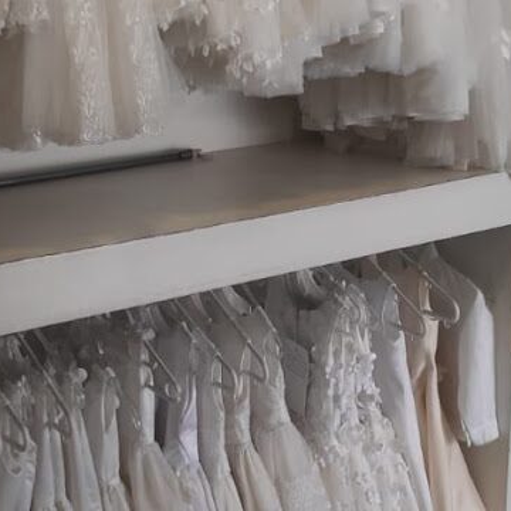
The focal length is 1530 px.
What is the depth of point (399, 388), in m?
2.926
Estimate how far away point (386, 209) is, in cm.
267.6
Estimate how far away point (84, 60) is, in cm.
213.6
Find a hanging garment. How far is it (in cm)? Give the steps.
Pixel: (466, 356)
Opposite edges: (433, 246), (479, 444)
Span in the image = sqrt((479 - 433)^2 + (444 - 246)^2) = 203 px
Physical span ≈ 39.7 cm
Depth = focal length * physical span / span in the image = 1530 * 39.7 / 203 = 299.2 cm
